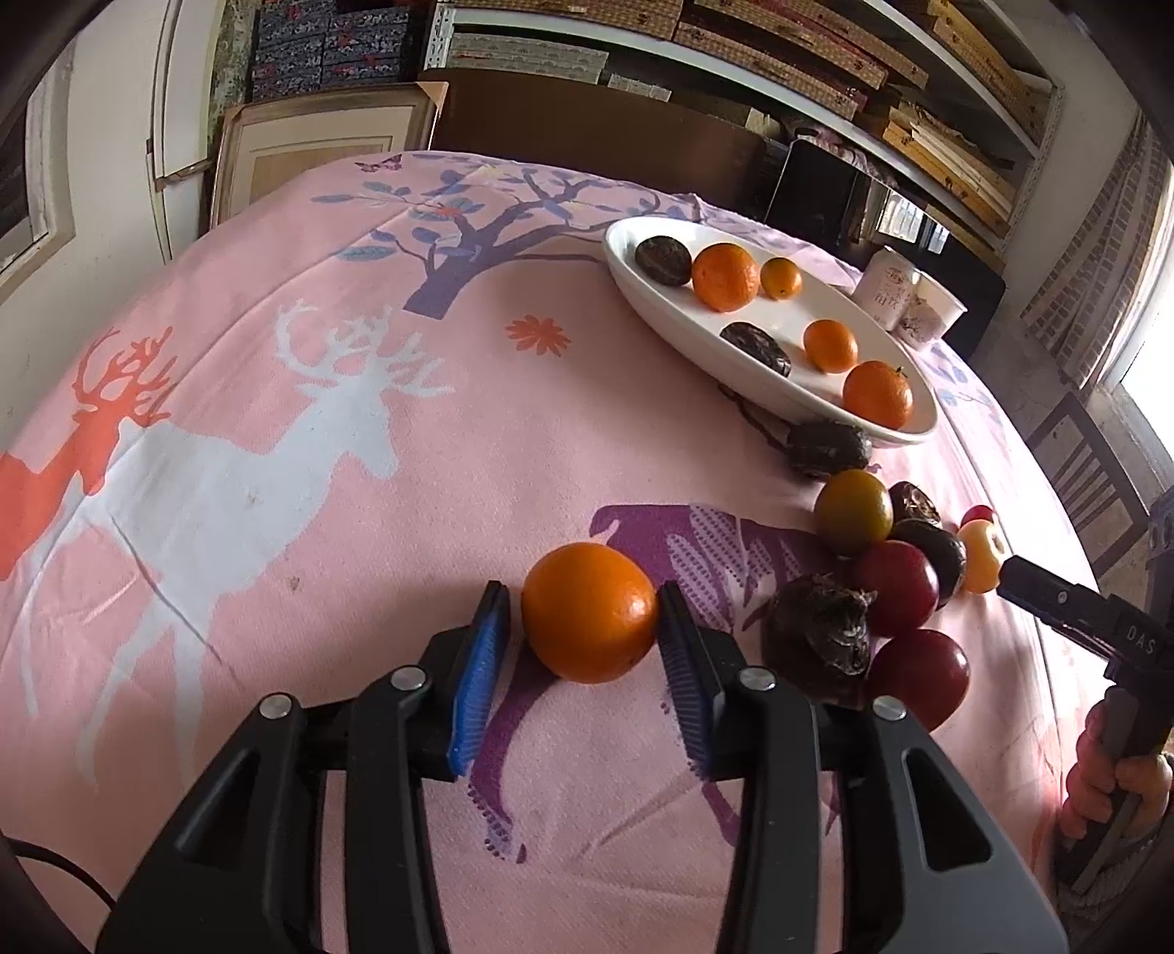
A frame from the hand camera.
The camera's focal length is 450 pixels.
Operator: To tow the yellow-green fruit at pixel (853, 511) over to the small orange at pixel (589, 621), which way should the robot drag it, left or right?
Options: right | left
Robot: left
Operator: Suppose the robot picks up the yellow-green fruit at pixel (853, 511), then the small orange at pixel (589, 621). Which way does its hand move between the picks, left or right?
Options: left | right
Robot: left
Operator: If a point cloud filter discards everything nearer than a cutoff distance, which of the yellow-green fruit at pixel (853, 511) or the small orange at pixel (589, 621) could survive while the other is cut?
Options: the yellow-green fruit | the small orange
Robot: the yellow-green fruit
